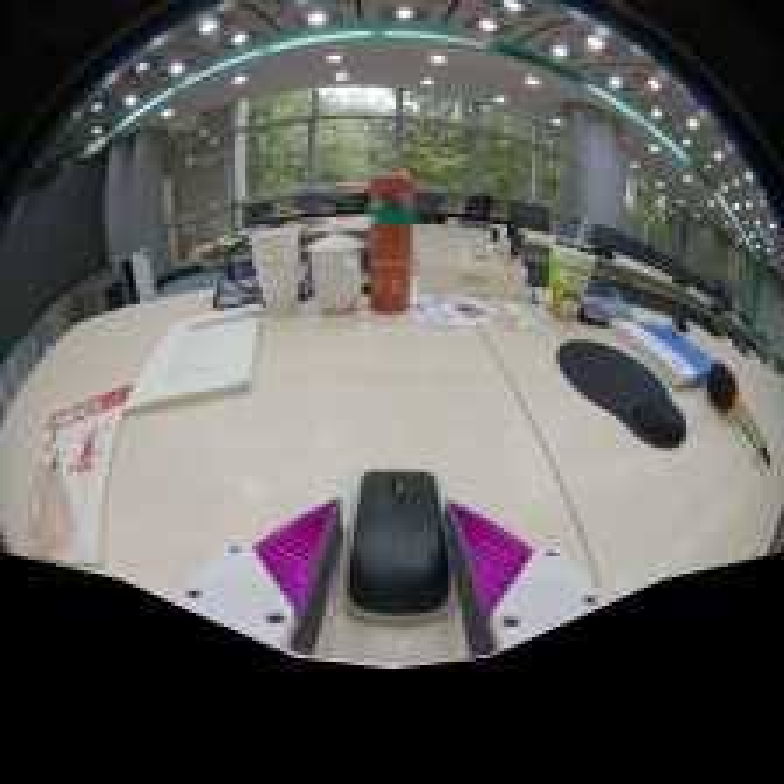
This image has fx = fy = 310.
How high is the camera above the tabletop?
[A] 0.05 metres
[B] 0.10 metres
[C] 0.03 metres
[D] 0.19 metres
[D] 0.19 metres

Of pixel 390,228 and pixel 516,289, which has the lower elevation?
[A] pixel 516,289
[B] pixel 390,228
[A] pixel 516,289

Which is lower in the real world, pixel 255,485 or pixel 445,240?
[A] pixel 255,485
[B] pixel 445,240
[A] pixel 255,485

